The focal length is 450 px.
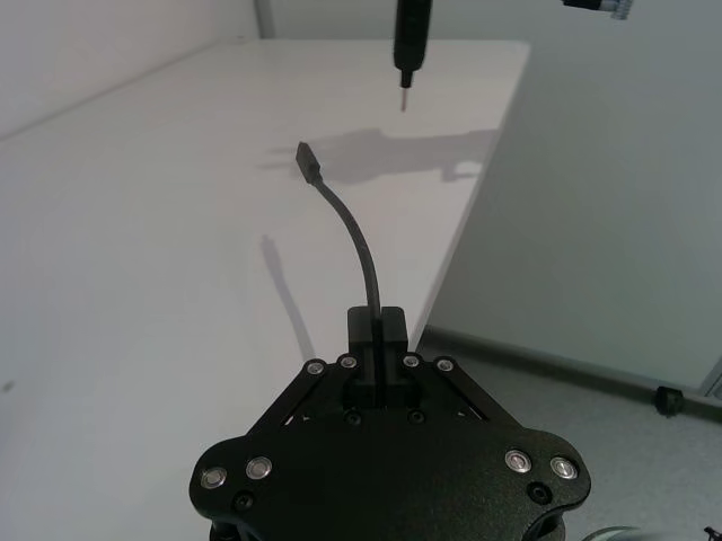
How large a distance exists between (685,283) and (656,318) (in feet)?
0.315

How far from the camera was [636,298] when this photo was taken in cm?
84.5

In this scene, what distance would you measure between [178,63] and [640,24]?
0.657 metres

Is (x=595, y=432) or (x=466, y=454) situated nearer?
(x=466, y=454)

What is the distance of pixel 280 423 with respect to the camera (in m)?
0.128

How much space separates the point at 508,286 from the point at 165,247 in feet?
2.575

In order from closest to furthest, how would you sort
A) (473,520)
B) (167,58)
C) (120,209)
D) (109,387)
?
1. (473,520)
2. (109,387)
3. (120,209)
4. (167,58)

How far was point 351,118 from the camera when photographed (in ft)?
1.449

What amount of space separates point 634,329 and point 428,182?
0.775m

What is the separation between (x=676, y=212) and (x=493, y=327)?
0.433 m

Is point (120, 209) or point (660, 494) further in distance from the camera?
point (660, 494)

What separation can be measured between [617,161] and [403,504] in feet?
2.529

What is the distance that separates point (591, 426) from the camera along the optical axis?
0.955m

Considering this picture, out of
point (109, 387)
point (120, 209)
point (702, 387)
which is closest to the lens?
point (109, 387)

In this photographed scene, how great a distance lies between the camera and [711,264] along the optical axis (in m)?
0.753

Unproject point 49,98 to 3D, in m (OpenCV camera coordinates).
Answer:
(-0.366, -0.205, 0.517)

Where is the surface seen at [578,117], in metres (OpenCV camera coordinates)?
(0.341, -0.242, 0.689)

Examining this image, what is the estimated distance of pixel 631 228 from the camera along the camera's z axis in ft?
2.515

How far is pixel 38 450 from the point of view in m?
0.185

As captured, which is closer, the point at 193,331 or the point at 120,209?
the point at 193,331

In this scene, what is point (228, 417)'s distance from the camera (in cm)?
19.2

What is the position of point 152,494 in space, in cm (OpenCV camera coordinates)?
(-7.9, 8.5, 16.8)

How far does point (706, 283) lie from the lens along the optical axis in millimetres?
777
